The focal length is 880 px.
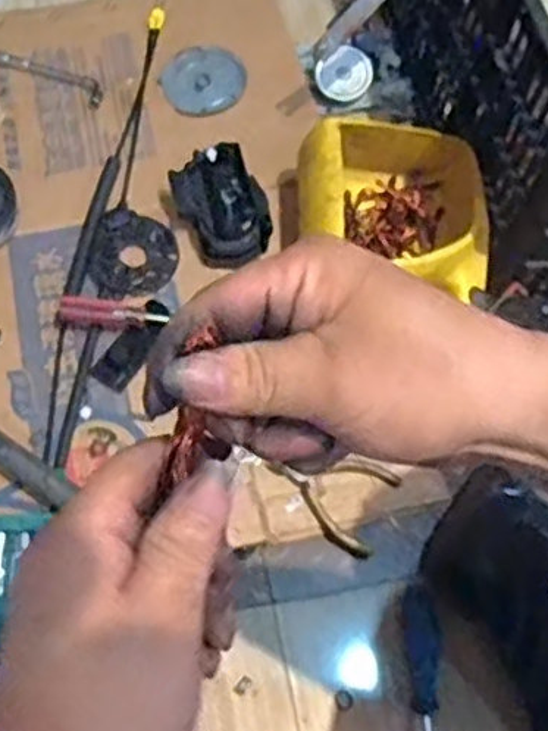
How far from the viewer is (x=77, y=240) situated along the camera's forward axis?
0.914m

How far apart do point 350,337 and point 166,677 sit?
11.5 centimetres

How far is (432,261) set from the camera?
85.8 cm

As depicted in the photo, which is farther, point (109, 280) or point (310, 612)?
point (109, 280)

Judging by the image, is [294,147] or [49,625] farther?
[294,147]

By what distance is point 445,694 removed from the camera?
76.7cm

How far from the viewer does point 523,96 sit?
0.800 metres

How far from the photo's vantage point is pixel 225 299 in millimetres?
293

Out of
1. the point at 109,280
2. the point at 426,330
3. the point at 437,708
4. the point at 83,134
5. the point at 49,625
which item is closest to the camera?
the point at 49,625

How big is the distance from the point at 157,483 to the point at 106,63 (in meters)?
0.844

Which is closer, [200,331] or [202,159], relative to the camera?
[200,331]

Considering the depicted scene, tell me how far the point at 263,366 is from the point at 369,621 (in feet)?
1.824

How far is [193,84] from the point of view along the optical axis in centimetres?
101.5

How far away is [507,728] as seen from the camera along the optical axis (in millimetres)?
762

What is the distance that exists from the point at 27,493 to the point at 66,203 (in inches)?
12.78

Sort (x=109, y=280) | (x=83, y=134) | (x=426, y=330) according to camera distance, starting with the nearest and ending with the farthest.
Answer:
(x=426, y=330) → (x=109, y=280) → (x=83, y=134)

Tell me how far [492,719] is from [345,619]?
13.8 centimetres

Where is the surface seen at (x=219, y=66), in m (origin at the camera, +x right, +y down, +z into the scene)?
(-0.065, -0.358, 1.025)

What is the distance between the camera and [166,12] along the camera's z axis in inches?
41.43

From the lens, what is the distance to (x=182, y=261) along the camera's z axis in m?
0.896

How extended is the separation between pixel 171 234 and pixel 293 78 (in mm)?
266

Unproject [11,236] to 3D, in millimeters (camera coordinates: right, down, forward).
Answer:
(-283, -139, 919)

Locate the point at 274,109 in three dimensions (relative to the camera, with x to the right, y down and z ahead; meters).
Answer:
(0.000, -0.295, 0.993)
